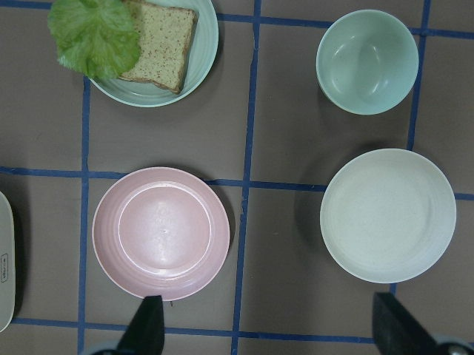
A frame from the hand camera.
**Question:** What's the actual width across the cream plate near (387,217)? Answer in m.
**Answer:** 0.199m

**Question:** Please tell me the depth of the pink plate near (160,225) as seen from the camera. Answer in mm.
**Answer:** 526mm

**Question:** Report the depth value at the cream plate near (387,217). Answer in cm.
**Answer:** 52.2cm

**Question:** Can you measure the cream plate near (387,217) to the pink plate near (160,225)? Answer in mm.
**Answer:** 347mm

